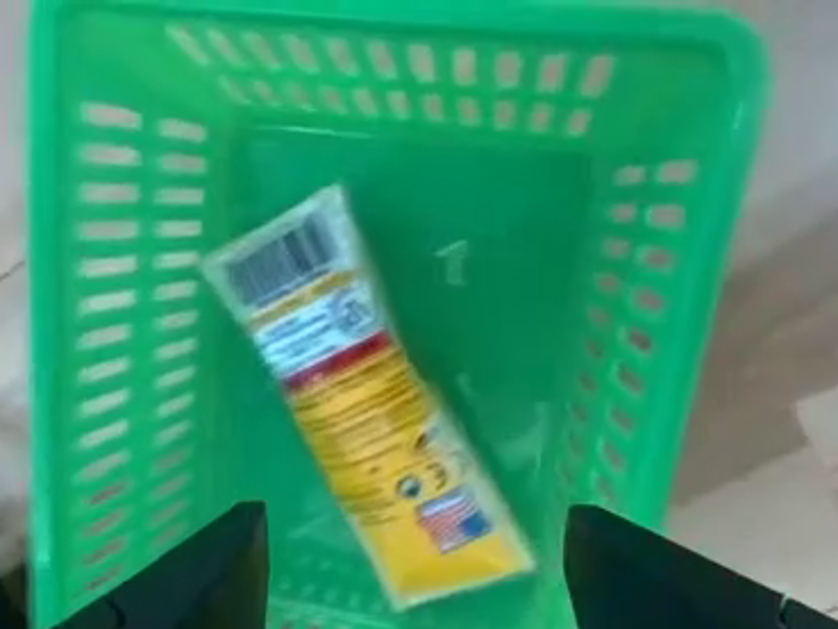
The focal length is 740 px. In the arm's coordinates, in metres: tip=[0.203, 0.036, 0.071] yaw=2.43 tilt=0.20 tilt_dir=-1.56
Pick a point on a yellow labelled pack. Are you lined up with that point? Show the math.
Yellow labelled pack: at (364, 398)
Going straight down, the gripper lands at: (425, 455)
Offset right in the picture: about -0.013 m
Offset up in the picture: about 0.012 m
Picture right, in the arm's axes = (cos(yaw), sin(yaw)) = (cos(2.43), sin(2.43)) = (-0.757, 0.653)
Picture up, in the arm's axes = (-sin(yaw), cos(yaw)) = (-0.653, -0.757)
Move = offset right * picture right + offset up * picture up = -0.013 * (-0.757, 0.653) + 0.012 * (-0.653, -0.757) = (0.002, -0.018) m
New position = tip + move = (0.203, 0.036) + (0.002, -0.018) = (0.205, 0.018) m
Length of the move = sqrt(0.002^2 + (-0.018)^2) = 0.018 m
Lined up (within 0.02 m)? 0.018 < 0.02, so yes
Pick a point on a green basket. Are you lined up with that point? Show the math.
Green basket: at (387, 137)
Going straight down, the gripper lands at: (425, 455)
Offset right in the picture: about -0.011 m
Offset up in the picture: about 0.069 m
Picture right, in the arm's axes = (cos(yaw), sin(yaw)) = (cos(2.43), sin(2.43)) = (-0.757, 0.653)
Picture up, in the arm's axes = (-sin(yaw), cos(yaw)) = (-0.653, -0.757)
Move = offset right * picture right + offset up * picture up = -0.011 * (-0.757, 0.653) + 0.069 * (-0.653, -0.757) = (-0.037, -0.059) m
New position = tip + move = (0.203, 0.036) + (-0.037, -0.059) = (0.166, -0.023) m
Length of the move = sqrt((-0.037)^2 + (-0.059)^2) = 0.070 m
Lined up (within 0.02 m)? 0.070 >= 0.02, so no
